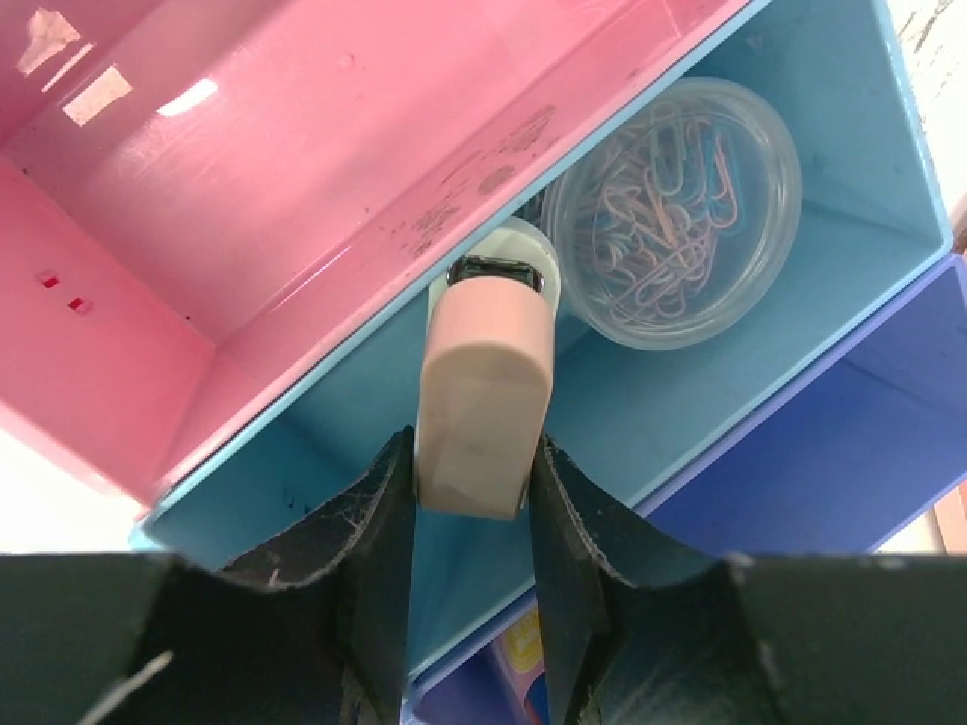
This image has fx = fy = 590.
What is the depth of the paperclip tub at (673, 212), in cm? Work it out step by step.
True size ≈ 6.3 cm
Edges: (573, 309), (789, 134)
Apparent size = sqrt((789 - 573)^2 + (309 - 134)^2) = 278 px
Distance from the camera = focal length * true size / apparent size = 590 * 6.3 / 278 = 13.4 cm
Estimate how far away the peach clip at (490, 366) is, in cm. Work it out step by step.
True size ≈ 2.4 cm
Edges: (424, 359), (553, 374)
Apparent size = sqrt((553 - 424)^2 + (374 - 359)^2) = 130 px
Distance from the camera = focal length * true size / apparent size = 590 * 2.4 / 130 = 10.9 cm
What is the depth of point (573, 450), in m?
0.158
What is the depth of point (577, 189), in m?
0.134
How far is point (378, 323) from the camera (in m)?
0.107
